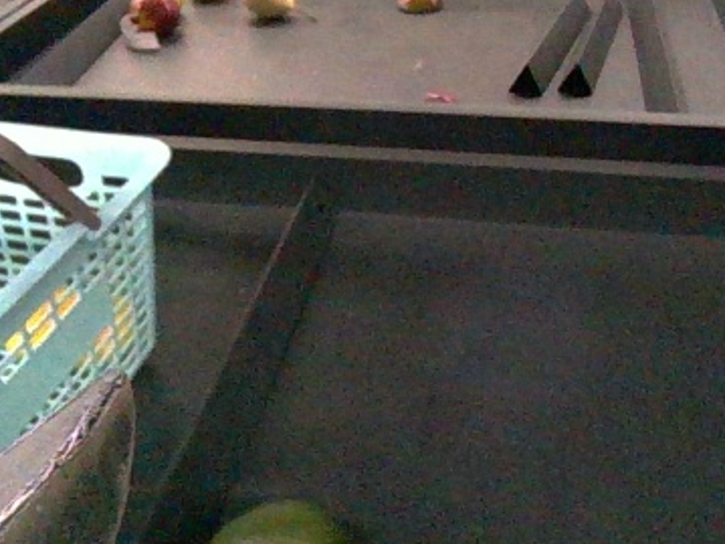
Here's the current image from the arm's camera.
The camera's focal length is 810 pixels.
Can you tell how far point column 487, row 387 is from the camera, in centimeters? Around 67.5 cm
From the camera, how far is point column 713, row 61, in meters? Around 1.120 m
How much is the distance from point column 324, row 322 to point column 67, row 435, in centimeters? Around 66.5 cm
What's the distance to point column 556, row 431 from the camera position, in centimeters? Around 63.4 cm
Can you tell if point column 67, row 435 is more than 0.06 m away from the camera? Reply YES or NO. YES
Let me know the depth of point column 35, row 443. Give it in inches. Around 3.4 in
